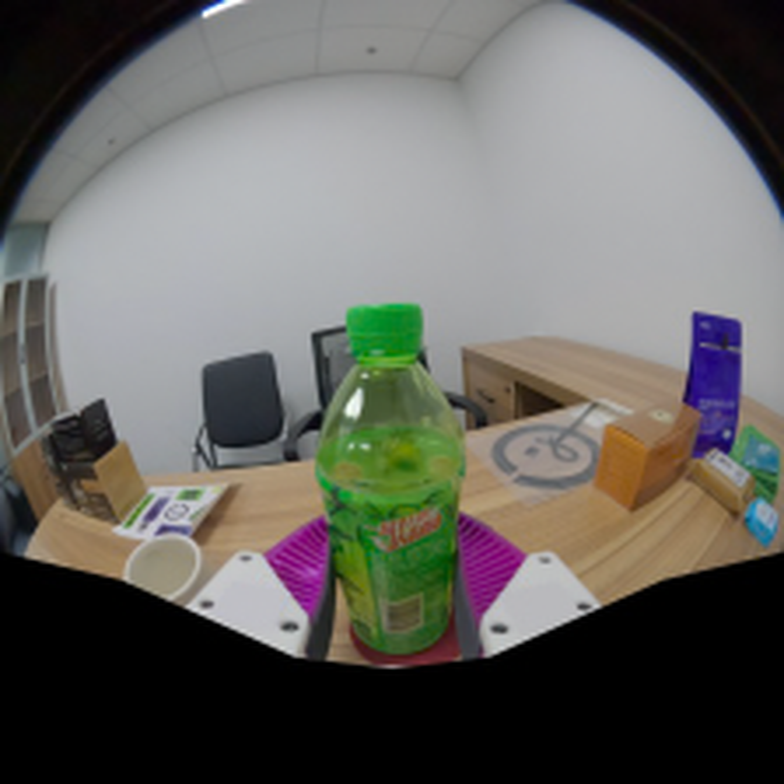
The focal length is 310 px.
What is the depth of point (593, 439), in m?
0.370
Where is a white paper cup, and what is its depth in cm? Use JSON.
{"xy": [166, 561], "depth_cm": 14.5}
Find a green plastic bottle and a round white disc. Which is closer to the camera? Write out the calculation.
Green plastic bottle: pixel (390, 491), depth: about 9.1 cm
Round white disc: pixel (544, 449), depth: about 37.4 cm
Comparison: 9.1 < 37.4
Closer to the camera: green plastic bottle
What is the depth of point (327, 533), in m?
0.114
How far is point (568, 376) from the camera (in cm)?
67.8
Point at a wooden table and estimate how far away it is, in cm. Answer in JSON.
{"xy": [596, 544], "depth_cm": 19.6}
